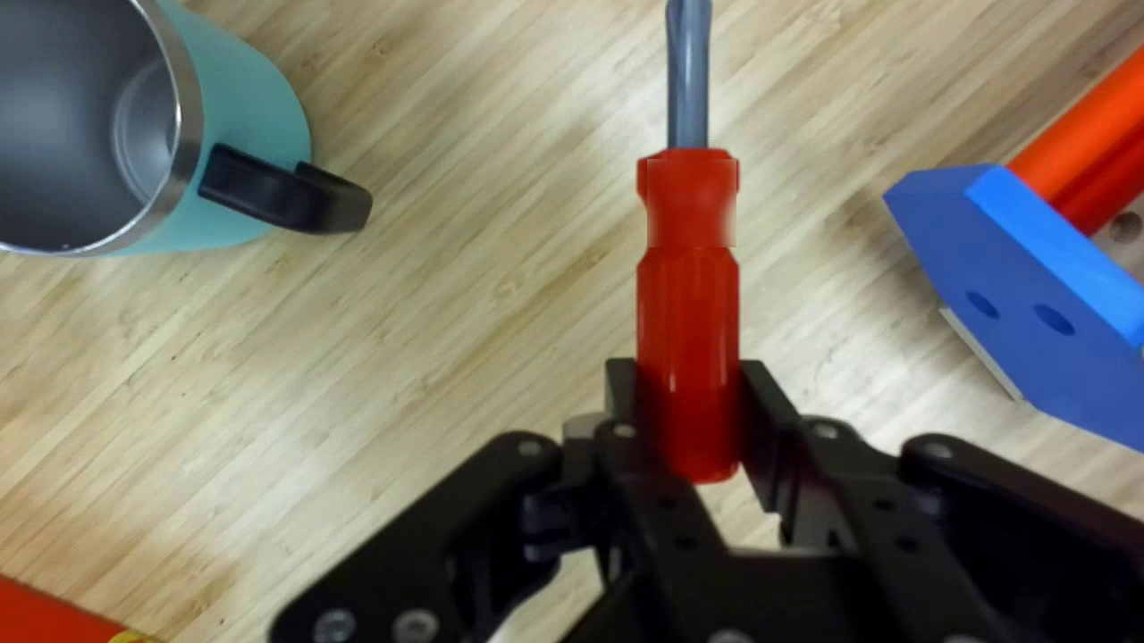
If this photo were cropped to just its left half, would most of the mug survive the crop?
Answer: Yes
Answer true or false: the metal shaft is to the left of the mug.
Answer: False
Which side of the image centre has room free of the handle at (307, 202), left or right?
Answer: Right
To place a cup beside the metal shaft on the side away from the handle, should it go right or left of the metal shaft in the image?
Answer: Right
